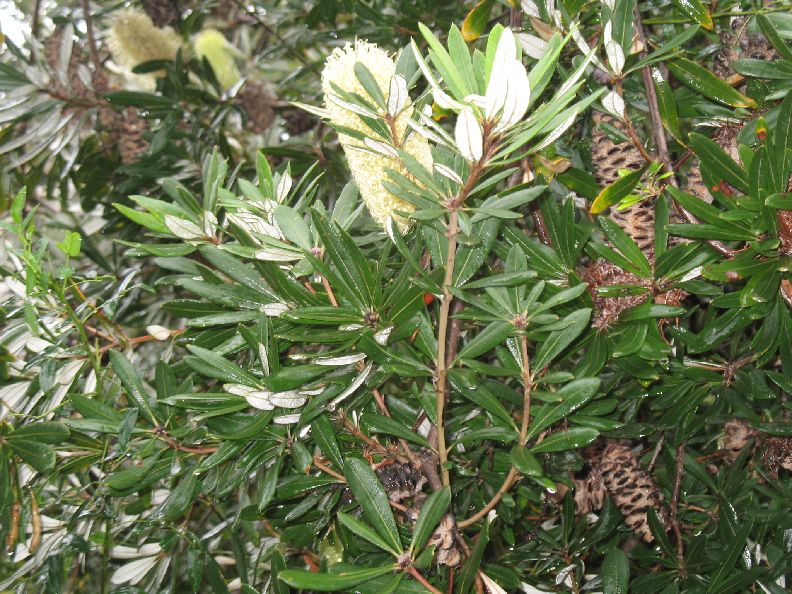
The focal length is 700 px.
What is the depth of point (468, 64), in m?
0.385
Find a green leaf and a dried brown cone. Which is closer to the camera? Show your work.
Green leaf: at (371, 500), depth ≈ 42.9 cm
Dried brown cone: at (632, 489), depth ≈ 56.7 cm
Compare the depths: 42.9 < 56.7
Answer: green leaf
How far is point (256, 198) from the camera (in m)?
0.483
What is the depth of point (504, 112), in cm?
36.2
